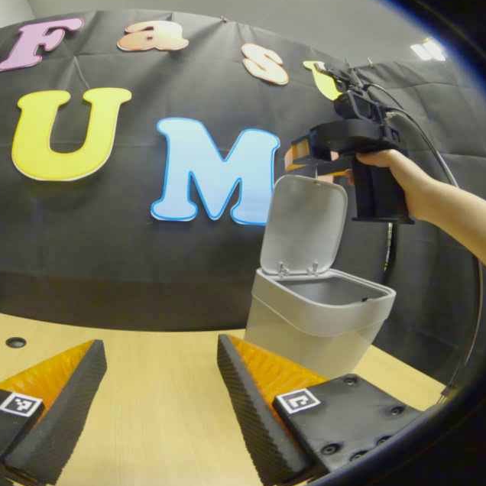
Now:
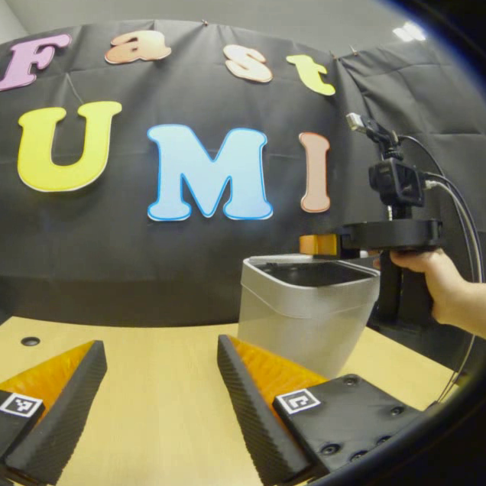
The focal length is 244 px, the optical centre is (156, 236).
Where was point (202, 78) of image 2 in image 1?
[218, 74]
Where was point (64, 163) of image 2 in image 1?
[63, 150]
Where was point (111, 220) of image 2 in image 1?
[110, 216]
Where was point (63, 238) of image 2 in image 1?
[57, 233]
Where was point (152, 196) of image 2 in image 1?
[157, 193]
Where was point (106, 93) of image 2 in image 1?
[115, 80]
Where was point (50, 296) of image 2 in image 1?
[38, 294]
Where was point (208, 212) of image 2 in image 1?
[214, 214]
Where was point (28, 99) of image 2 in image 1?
[31, 81]
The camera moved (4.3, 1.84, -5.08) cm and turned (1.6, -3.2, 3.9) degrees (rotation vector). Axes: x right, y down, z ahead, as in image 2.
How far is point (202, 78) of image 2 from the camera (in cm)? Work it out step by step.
Match in image 1: (218, 74)
Lens distortion: too large to triangulate
Estimated depth ~ 70.4 cm
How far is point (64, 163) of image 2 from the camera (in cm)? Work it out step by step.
Match in image 1: (63, 150)
Lens distortion: too large to triangulate
Estimated depth ~ 68.5 cm
